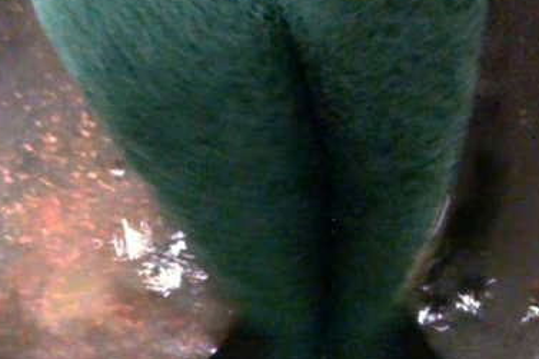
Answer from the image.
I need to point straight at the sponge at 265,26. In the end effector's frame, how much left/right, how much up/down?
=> 0.9 centimeters to the left, then 5.3 centimeters up
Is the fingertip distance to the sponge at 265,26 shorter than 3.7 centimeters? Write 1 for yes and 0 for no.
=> 0
